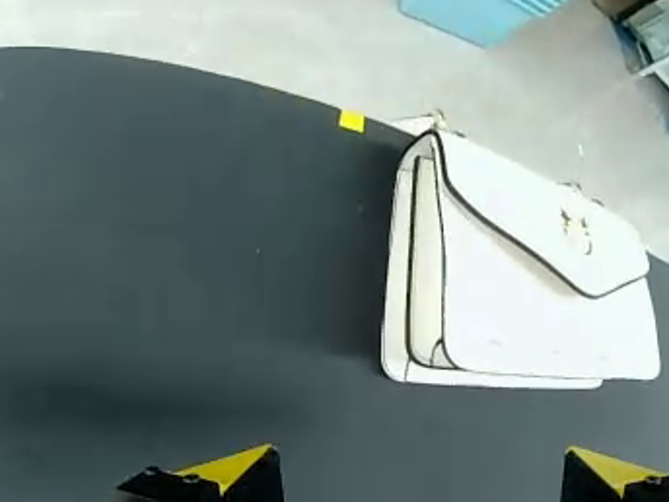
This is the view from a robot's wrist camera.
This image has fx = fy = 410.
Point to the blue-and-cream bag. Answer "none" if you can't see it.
none

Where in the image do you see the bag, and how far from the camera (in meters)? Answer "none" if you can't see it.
(518, 267), 0.19m

